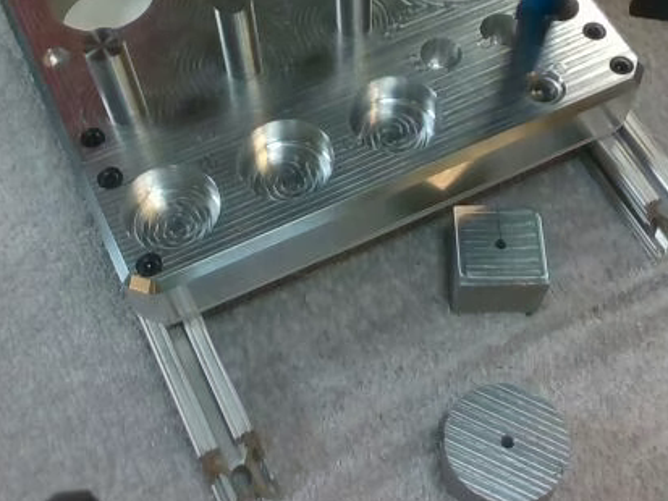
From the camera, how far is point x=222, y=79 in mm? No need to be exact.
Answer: Estimated at 434 millimeters.
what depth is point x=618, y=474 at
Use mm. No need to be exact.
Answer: It's roughly 405 millimeters from the lens.
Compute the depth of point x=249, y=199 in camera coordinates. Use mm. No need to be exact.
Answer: Close to 407 millimeters.
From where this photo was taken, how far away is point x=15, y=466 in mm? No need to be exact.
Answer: It's roughly 414 millimeters from the lens.
